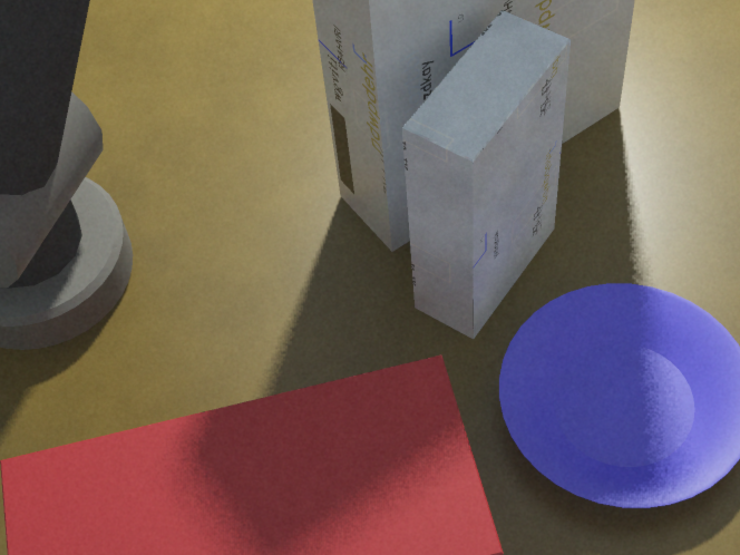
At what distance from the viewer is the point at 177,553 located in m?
0.612

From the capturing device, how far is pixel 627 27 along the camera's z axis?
80.0cm

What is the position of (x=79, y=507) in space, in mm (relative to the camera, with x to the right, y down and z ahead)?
(-142, 112, 629)

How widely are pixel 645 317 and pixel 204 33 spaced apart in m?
0.387

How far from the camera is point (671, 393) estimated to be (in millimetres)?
739

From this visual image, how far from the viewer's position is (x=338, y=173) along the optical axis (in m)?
0.817

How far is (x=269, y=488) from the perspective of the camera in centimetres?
62.7

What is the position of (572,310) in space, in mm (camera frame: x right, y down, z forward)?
(120, 20, 760)

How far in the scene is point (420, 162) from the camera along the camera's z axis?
66.0 cm

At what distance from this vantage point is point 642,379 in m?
0.745

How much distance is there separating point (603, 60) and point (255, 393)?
0.302 m

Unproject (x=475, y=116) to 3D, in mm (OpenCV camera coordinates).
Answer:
(53, -81, 646)

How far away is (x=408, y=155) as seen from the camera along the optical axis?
2.171 feet

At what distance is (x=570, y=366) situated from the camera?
75.3 cm

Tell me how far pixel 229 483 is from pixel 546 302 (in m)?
0.249

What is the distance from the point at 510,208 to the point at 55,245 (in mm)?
269
